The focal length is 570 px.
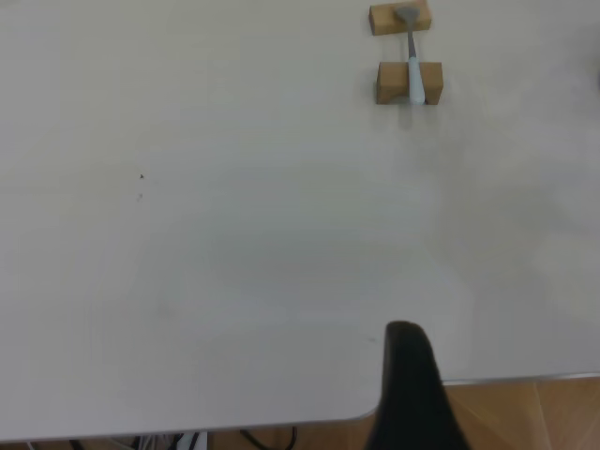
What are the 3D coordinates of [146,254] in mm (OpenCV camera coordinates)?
(-143, 21, 517)

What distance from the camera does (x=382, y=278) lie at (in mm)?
500

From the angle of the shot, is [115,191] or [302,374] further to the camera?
[115,191]

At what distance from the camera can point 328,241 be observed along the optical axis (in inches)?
20.36

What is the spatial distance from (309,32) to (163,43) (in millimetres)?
160

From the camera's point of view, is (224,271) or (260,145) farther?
(260,145)

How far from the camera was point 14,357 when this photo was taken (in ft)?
1.57

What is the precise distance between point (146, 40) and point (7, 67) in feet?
0.49

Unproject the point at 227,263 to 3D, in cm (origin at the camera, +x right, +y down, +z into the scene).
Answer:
(-7.0, 2.9, 51.1)

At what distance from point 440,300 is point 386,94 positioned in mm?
212

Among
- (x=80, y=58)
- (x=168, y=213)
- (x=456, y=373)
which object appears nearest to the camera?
(x=456, y=373)

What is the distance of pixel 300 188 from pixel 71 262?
21.6 cm

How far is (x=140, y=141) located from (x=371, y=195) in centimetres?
23.6

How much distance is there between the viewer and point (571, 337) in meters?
0.47

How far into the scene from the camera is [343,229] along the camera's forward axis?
52.3cm

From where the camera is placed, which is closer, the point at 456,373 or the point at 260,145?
the point at 456,373

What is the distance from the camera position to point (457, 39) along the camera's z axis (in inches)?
24.43

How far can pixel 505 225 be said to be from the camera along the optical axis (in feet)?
1.70

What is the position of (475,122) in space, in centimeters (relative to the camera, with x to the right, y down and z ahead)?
(16.8, -10.8, 57.1)

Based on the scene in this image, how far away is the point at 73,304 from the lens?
19.62 inches

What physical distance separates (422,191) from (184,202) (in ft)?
0.73

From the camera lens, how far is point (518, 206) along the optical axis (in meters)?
0.53

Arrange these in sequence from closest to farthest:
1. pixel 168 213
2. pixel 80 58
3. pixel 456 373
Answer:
pixel 456 373, pixel 168 213, pixel 80 58
